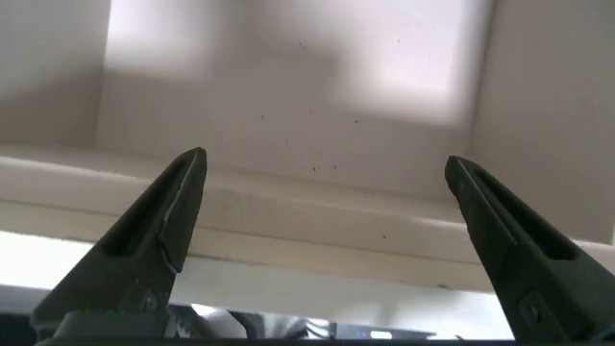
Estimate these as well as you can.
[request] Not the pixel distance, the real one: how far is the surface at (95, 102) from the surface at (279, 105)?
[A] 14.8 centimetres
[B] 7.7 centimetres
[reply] A
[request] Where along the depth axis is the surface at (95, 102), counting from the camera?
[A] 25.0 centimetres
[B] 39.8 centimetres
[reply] A
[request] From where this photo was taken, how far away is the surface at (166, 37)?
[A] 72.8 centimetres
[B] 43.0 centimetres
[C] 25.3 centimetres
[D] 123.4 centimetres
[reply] C
